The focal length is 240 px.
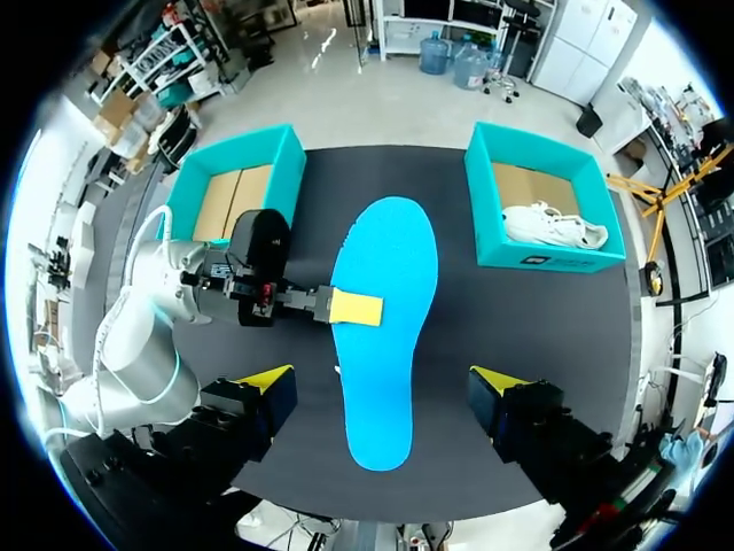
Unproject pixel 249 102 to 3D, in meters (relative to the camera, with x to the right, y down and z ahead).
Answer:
(-1.412, -1.902, 1.718)

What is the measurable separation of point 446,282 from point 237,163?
2.154 ft

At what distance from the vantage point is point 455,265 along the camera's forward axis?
1.633ft

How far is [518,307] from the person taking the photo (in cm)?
47.3

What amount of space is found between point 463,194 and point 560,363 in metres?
0.47

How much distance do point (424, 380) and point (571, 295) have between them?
16.60 inches

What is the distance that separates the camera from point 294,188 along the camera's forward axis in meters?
0.52

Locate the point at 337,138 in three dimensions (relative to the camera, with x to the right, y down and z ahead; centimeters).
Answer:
(-33.1, -105.3, 151.4)

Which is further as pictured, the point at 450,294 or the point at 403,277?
the point at 450,294

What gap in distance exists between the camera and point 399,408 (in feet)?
0.57

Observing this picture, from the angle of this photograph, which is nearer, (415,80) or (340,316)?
(340,316)

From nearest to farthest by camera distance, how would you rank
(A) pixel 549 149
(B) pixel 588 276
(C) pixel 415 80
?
(A) pixel 549 149, (B) pixel 588 276, (C) pixel 415 80

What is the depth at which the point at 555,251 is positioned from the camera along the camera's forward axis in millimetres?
362

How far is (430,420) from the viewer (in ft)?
1.43

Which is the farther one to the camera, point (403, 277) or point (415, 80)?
point (415, 80)

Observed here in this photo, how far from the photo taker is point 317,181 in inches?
21.85

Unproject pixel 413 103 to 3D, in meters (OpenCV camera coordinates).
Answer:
(0.248, -1.462, 1.568)

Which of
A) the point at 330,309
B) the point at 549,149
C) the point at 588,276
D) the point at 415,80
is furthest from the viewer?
the point at 415,80

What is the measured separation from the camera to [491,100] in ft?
5.18

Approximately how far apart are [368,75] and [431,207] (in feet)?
7.13

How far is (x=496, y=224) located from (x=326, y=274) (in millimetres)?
354

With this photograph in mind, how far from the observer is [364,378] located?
6.99 inches

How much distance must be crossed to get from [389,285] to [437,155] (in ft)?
1.70
